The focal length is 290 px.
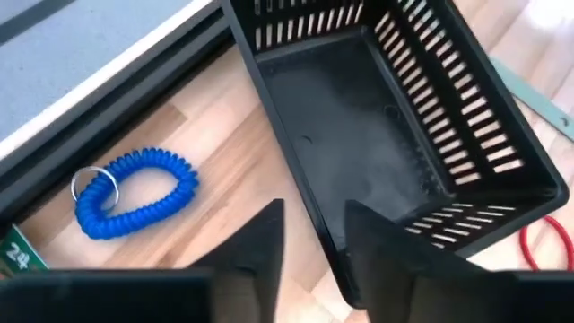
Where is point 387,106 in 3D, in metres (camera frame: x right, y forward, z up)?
(0.065, 0.192, 0.038)

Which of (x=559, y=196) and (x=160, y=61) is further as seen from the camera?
(x=160, y=61)

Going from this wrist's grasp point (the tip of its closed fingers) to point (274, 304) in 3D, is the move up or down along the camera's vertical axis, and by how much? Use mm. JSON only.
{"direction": "down", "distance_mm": 22}

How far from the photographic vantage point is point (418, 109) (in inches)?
7.33

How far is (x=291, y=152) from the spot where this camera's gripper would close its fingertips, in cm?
2.7

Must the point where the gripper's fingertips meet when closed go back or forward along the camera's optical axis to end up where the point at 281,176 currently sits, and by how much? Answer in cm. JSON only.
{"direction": "forward", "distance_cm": 6.1}

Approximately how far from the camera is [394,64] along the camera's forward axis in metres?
0.194

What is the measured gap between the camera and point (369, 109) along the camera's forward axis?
190 millimetres

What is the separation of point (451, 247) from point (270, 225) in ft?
0.275

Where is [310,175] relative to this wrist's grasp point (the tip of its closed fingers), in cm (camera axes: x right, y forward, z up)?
(0.3, 6.3, 1.2)

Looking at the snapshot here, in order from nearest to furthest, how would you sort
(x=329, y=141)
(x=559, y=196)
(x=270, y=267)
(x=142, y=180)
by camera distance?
(x=270, y=267) < (x=559, y=196) < (x=142, y=180) < (x=329, y=141)

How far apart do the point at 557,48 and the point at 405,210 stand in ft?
0.622

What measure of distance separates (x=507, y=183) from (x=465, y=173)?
23 mm

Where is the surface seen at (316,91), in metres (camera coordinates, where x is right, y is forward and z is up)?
(0.017, 0.189, 0.047)

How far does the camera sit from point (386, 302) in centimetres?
7.1

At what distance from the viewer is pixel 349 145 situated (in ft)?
0.593

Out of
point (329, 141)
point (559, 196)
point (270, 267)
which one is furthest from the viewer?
point (329, 141)

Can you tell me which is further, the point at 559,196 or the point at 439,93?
the point at 439,93

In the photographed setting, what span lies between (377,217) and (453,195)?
0.118 metres

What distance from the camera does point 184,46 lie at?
0.169 metres

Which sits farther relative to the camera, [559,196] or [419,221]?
[419,221]

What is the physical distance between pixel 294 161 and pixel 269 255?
0.051 m

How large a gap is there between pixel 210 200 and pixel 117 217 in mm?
46

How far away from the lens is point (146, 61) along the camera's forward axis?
0.162 m

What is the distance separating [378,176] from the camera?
0.178m

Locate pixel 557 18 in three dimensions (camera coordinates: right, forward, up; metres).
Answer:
(0.217, 0.234, 0.118)

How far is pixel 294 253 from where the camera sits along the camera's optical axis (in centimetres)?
15.9
